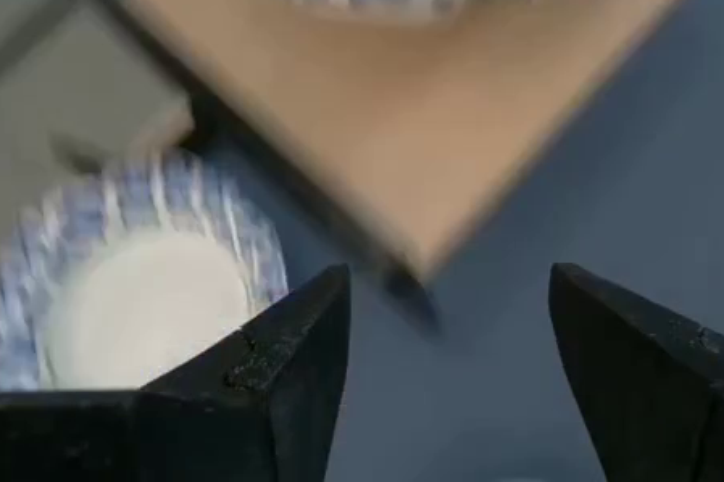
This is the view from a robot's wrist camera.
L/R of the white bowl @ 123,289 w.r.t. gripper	left
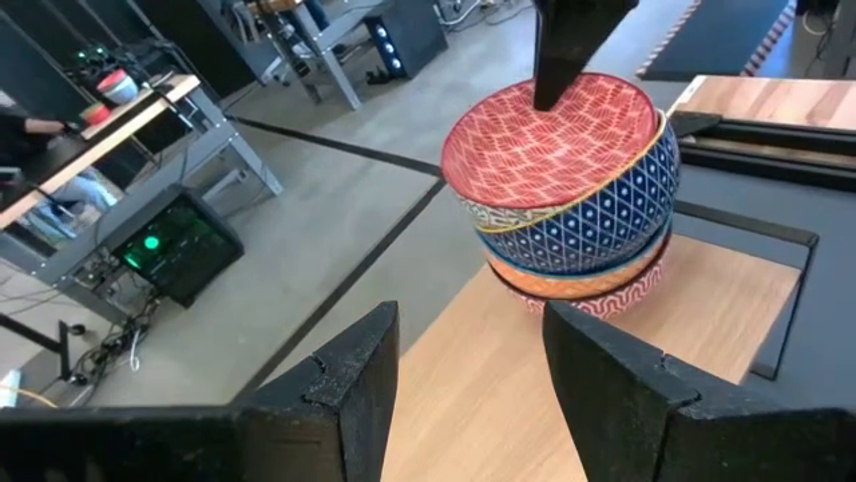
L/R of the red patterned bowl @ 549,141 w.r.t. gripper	right
